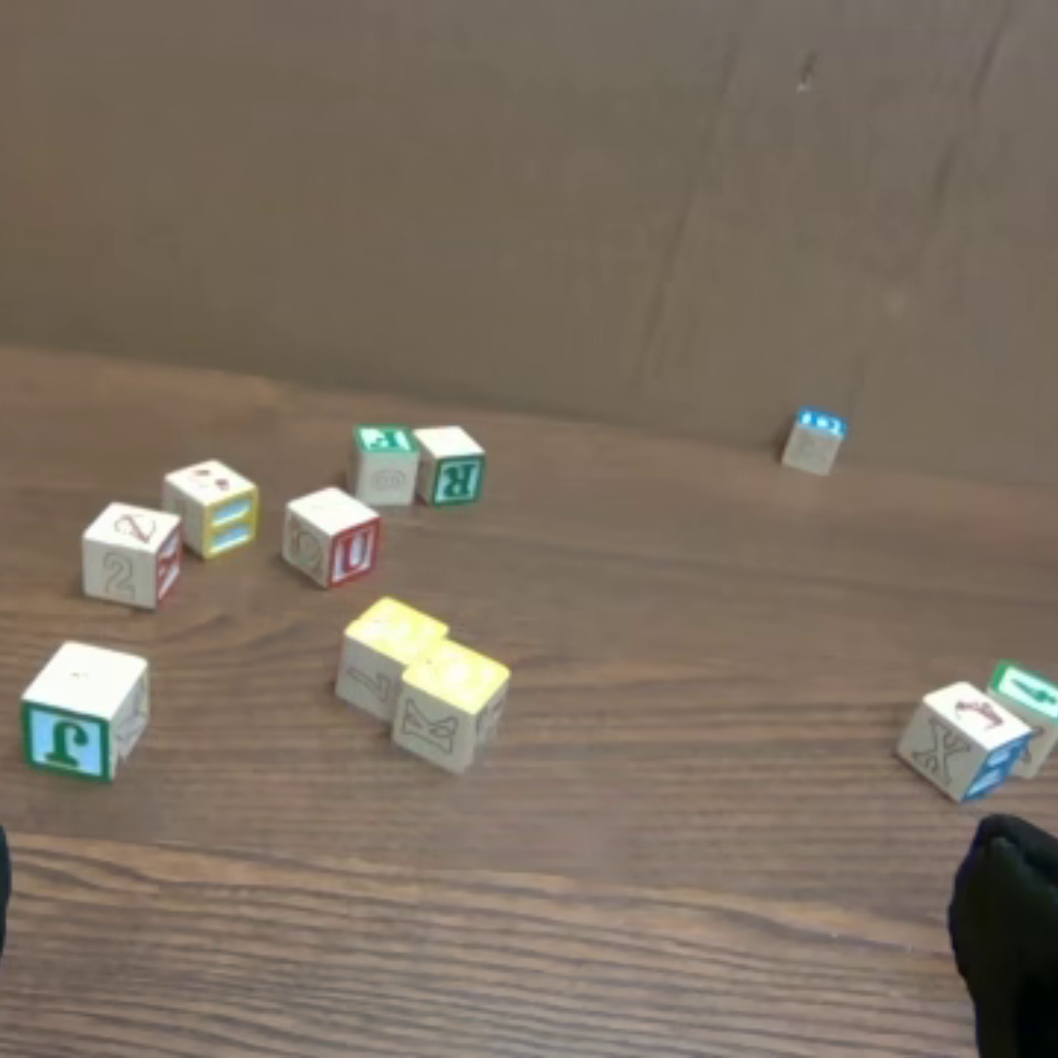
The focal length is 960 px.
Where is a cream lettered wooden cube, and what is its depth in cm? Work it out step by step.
Location: (392, 633)
Opposite edges: (350, 704), (410, 610)
Apparent size = √((410 − 350)² + (704 − 610)²) = 112 px
Actual size ≈ 4.1 cm
Distance from the camera = focal length × actual size ÷ apparent size = 960 × 4.1 ÷ 112 = 35.1 cm
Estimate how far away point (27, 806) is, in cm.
29.4
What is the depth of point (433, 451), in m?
0.489
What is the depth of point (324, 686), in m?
0.365
